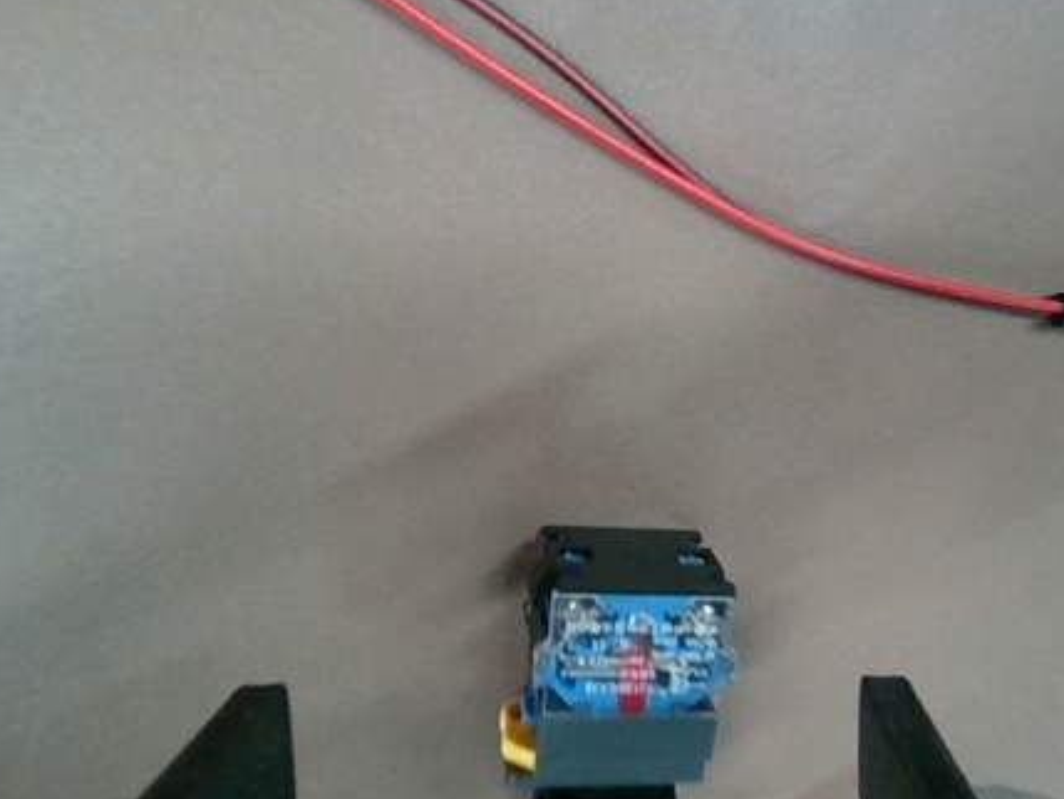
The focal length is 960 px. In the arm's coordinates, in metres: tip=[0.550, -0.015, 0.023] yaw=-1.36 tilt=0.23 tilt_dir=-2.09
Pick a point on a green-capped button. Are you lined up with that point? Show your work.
Green-capped button: at (623, 688)
Spot straight below the gripper: (578, 681)
Offset right in the picture ~ 0.008 m
Offset up in the picture ~ -0.002 m
Picture right, in the arm's axes = (cos(yaw), sin(yaw)) = (cos(-1.36), sin(-1.36)) = (0.209, -0.978)
Picture up, in the arm's axes = (-sin(yaw), cos(yaw)) = (0.978, 0.209)
Move = offset right * picture right + offset up * picture up = 0.008 * (0.209, -0.978) + (-0.002) * (0.978, 0.209) = (0.000, -0.008) m
Goal = tip + move = (0.550, -0.015) + (0.000, -0.008) = (0.550, -0.023) m
Distance to move = sqrt(0.000**2 + (-0.008)**2) = 0.008 m
Lined up (within 0.02 m)? 0.008 < 0.02, so yes
